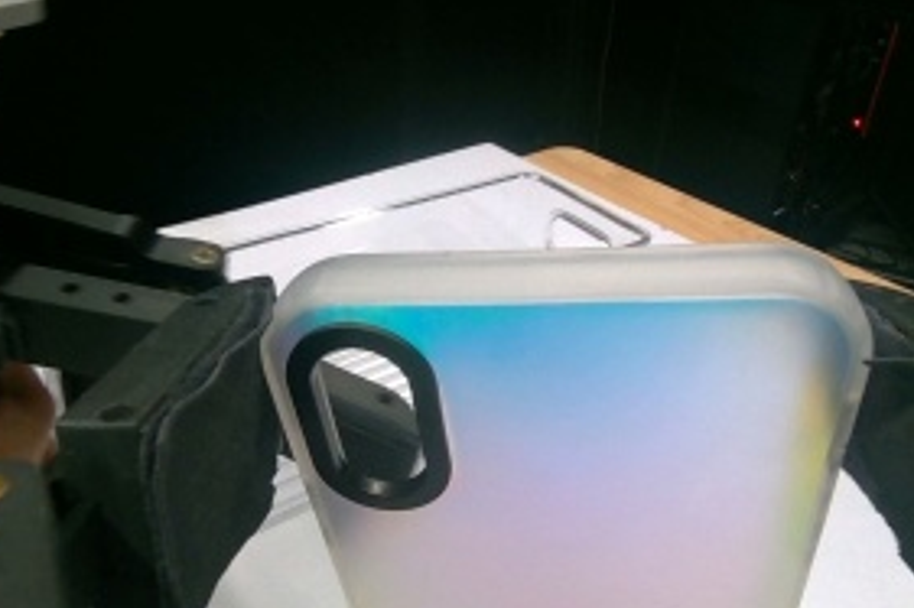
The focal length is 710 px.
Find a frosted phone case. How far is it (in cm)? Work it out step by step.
Pixel: (635, 378)
Opposite edges: (297, 455), (840, 455)
Span in pixels = 840 − 297 = 543 px
Physical span ≈ 6.5 cm
Distance = focal length × physical span / span in pixels = 710 × 6.5 / 543 = 8.5 cm
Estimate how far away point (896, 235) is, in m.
1.787
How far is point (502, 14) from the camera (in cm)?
129.0
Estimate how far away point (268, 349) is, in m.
0.081
